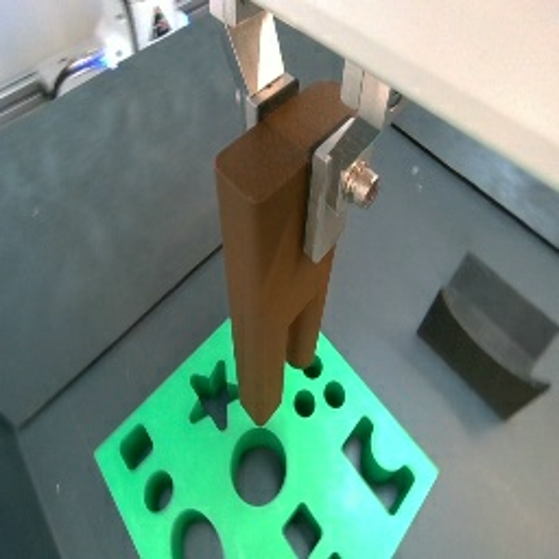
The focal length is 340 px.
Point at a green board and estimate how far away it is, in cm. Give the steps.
Pixel: (180, 433)
Opposite edges: (108, 439), (411, 439)
Size in the image = 411 - 108 = 303 px
Physical size ~ 28.8 cm
Depth = focal length * physical size / size in the image = 340 * 28.8 / 303 = 32.3 cm
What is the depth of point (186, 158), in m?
0.443
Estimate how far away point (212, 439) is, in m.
0.323
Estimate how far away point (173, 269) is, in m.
0.446
